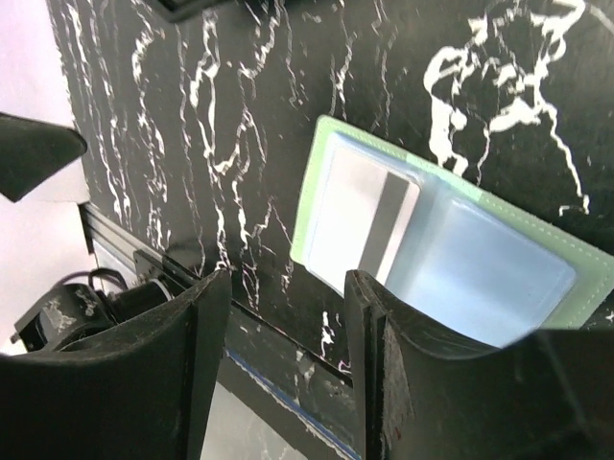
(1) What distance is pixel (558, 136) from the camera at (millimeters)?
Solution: about 145 mm
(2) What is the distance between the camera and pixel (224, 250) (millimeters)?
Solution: about 350 mm
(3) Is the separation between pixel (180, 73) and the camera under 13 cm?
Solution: no
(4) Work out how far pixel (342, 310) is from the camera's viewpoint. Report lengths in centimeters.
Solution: about 26.0 cm
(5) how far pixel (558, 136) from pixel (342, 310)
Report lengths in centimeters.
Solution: about 16.4 cm
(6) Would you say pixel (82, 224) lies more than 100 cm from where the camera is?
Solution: no
